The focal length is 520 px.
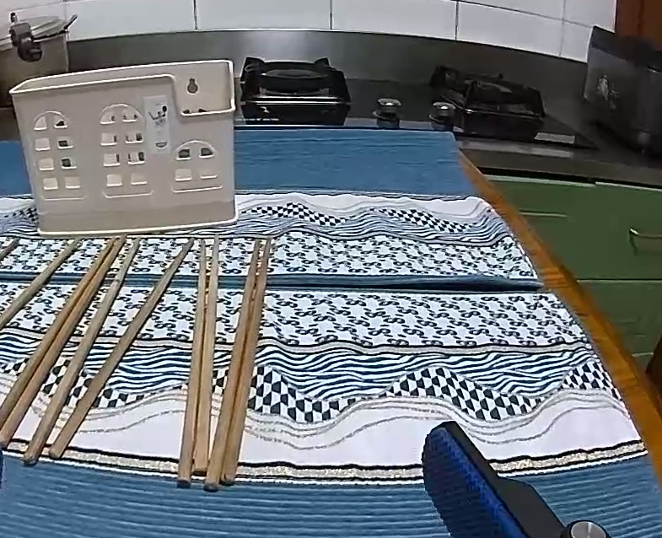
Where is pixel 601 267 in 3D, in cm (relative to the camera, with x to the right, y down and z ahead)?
(56.9, -0.6, 97.6)

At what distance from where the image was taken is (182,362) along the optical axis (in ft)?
1.03

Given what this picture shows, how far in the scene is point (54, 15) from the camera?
3.431ft

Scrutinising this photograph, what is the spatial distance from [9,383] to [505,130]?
93.7 cm

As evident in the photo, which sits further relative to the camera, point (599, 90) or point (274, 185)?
point (599, 90)

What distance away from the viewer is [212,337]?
1.083 ft

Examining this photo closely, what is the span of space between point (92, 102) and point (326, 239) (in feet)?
0.76

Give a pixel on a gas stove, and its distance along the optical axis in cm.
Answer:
(412, 101), 105.3 cm

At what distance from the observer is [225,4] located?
3.661 feet

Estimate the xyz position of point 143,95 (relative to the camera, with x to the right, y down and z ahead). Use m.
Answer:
(-0.147, -0.143, 0.386)

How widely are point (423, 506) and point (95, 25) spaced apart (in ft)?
4.14

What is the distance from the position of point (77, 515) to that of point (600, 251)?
1016 mm

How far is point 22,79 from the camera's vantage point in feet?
2.98

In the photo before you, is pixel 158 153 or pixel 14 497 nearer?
pixel 14 497

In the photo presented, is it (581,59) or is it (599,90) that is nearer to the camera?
(599,90)

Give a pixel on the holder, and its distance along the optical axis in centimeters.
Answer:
(126,147), 40.5 centimeters

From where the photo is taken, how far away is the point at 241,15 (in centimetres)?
113.7

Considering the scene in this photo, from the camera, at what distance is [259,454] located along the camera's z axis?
26.0 cm

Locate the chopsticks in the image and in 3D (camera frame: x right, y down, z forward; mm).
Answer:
[122, 347], at (-133, 51, 314)

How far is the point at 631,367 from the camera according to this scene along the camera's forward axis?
13.67 inches
